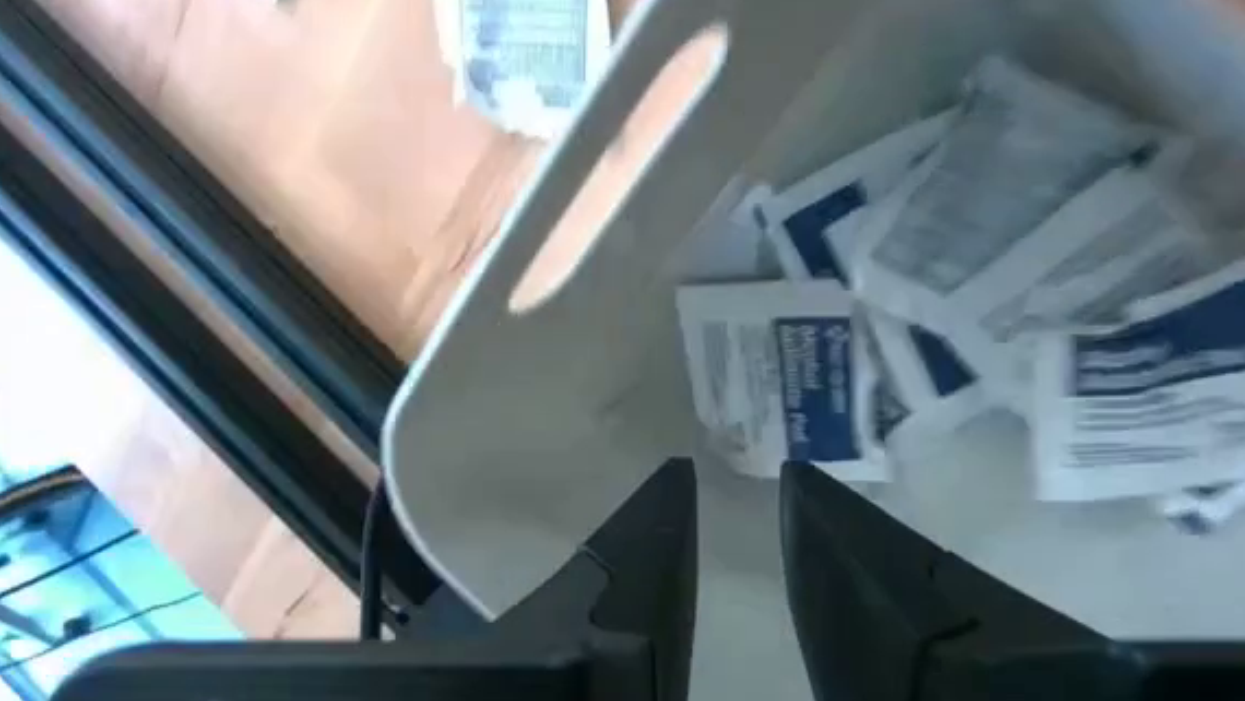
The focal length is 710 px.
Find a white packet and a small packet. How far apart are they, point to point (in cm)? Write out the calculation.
White packet: pixel (1167, 391), depth ~ 14.3 cm
Small packet: pixel (1032, 143), depth ~ 14.0 cm
Gap across the image ~ 5.8 cm
Depth gap = 14.3 - 14.0 = 0.3 cm
Total distance = sqrt(gap across the image**2 + depth gap**2) = sqrt(5.8**2 + 0.3**2) = 5.8 cm
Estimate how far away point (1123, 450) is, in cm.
14.8
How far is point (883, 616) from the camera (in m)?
0.07
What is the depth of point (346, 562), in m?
0.24
